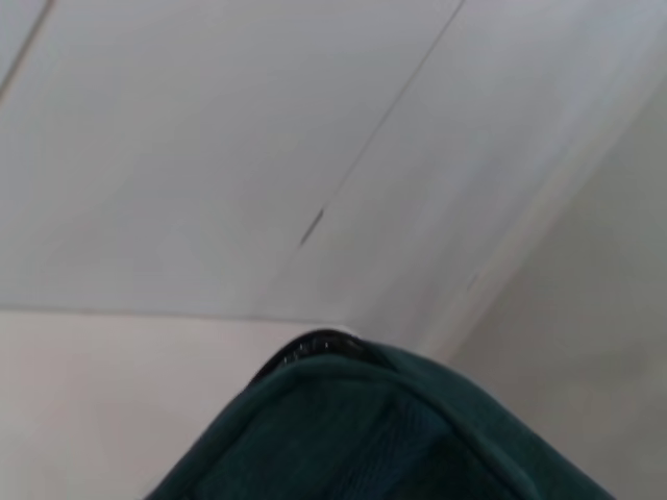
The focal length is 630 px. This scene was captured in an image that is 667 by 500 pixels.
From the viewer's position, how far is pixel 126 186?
1.438 ft

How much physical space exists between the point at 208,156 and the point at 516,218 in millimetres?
904

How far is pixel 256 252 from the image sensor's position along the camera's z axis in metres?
0.61

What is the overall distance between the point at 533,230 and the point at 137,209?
115.3 centimetres

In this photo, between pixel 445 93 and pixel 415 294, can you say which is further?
pixel 415 294

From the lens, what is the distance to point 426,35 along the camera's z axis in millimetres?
608

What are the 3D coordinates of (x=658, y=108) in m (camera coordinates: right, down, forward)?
(0.788, -0.344, 1.525)

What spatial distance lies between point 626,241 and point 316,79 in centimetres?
122.9

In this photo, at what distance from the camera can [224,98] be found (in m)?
0.46

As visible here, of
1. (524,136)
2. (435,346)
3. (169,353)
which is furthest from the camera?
(435,346)

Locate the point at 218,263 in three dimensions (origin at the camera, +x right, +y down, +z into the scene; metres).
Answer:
(-0.098, 0.009, 0.573)

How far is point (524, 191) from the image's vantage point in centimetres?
118.1

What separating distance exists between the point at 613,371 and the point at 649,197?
1.368 feet

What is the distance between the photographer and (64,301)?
0.46 meters

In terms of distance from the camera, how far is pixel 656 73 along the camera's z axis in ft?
4.60

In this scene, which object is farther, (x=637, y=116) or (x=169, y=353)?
(x=637, y=116)

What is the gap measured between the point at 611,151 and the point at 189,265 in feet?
4.32

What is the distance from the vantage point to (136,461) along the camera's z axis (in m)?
0.40

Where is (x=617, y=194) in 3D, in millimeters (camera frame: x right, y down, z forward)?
(698, -141, 1537)

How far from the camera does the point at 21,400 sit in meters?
0.38

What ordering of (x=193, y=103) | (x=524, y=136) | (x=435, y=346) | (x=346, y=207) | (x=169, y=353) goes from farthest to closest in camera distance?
(x=435, y=346) → (x=524, y=136) → (x=346, y=207) → (x=169, y=353) → (x=193, y=103)

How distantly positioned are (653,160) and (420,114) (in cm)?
106.2

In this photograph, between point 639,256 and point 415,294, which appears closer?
point 415,294
